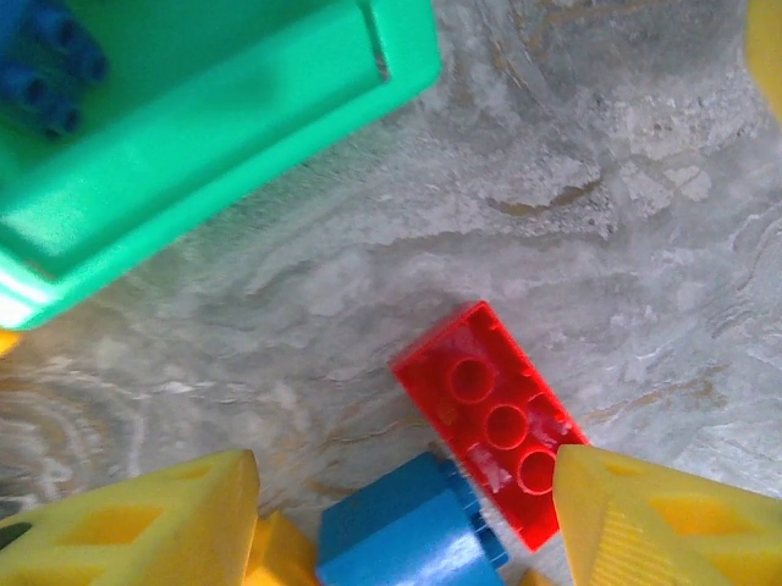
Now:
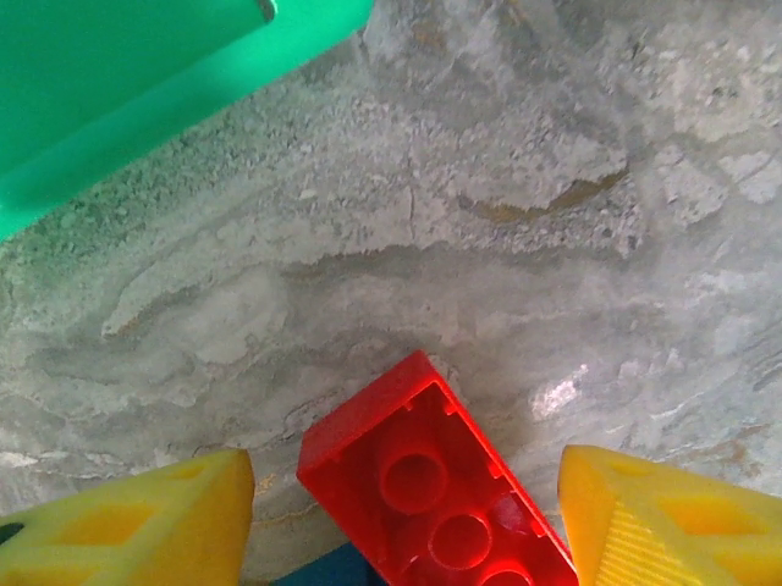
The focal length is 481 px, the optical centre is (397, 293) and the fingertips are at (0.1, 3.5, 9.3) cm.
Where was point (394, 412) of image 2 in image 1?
[457, 326]
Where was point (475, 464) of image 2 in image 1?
[514, 370]
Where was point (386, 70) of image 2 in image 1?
[436, 117]
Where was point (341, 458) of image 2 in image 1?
[423, 359]
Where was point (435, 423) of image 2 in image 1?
[485, 337]
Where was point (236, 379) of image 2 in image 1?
[336, 327]
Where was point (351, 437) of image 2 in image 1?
[428, 345]
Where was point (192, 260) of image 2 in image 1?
[308, 242]
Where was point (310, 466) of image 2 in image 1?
[402, 365]
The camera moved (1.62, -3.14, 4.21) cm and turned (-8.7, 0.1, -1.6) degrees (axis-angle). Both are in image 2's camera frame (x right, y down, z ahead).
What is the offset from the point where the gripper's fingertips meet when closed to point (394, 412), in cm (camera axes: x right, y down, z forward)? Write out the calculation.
In image 1: (457, 326)
Lens distortion: small
Corrected for the turn = (457, 326) rotated by (8.7, -0.1, 1.6) degrees = (456, 254)
Disparity in y = 254 - 412 = -158 px
Pixels from centre = 254 - 293 = -39 px
Depth = (focal length · move down - pixels from centre · move ahead) / disparity = (481 · (-3.14) - (-39) · 4.21) / (-158) = (-1510.34 - (-164.19)) / (-158) = -1346.15 / (-158) = 8.5 cm
Right of the camera = (x - centre x) · depth / focal length = (394 - 397) · 8.5 / 481 = -0.1 cm
Down from the camera = (y - centre y) · depth / focal length = (412 - 293) · 8.5 / 481 = 2.1 cm
From the fingertips = (right, down, depth) - fingertips = (-0.1, 2.1, 8.5) - (0.1, 3.5, 9.3) = (-0.2, -1.4, -0.8) cm
Between the fingers? maybe
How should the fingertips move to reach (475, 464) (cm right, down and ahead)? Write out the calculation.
In image 1: (514, 370)
Lens distortion: small
Corrected for the turn = (514, 370) rotated by (8.7, -0.1, 1.6) degrees = (510, 299)
Disparity in y = 299 - 464 = -165 px
Pixels from centre = 299 - 293 = 6 px
Depth = (focal length · move down - pixels from centre · move ahead) / disparity = (481 · (-3.14) - 6 · 4.21) / (-165) = (-1510.34 - 25.26) / (-165) = -1535.6 / (-165) = 9.3 cm
Right of the camera = (x - centre x) · depth / focal length = (475 - 397) · 9.3 / 481 = 1.5 cm
Down from the camera = (y - centre y) · depth / focal length = (464 - 293) · 9.3 / 481 = 3.3 cm
From the fingertips = (right, down, depth) - fingertips = (1.5, 3.3, 9.3) - (0.1, 3.5, 9.3) = (1.4, -0.2, 0.0) cm
Between the fingers? yes
